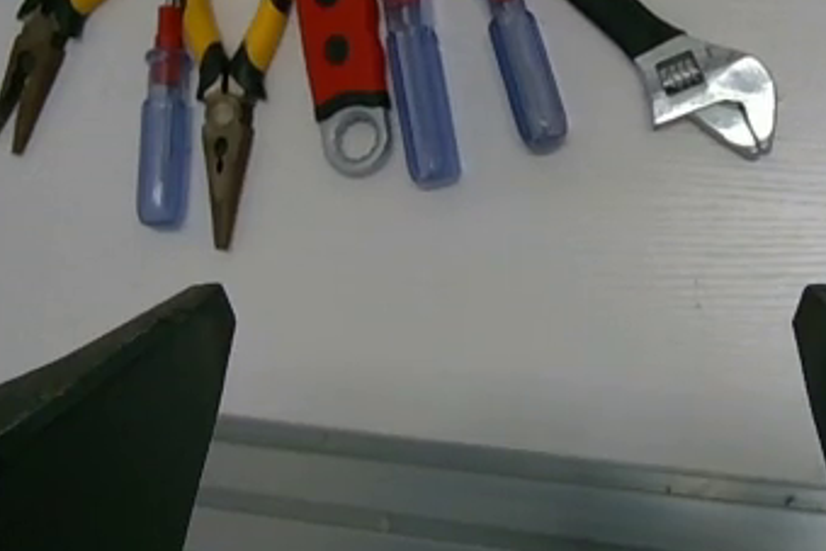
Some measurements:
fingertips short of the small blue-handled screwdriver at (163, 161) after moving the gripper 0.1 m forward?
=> yep
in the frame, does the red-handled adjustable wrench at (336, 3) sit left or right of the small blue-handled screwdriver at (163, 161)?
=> right
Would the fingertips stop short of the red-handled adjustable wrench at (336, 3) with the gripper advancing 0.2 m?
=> yep
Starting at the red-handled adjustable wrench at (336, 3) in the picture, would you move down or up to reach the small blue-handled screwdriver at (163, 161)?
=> down
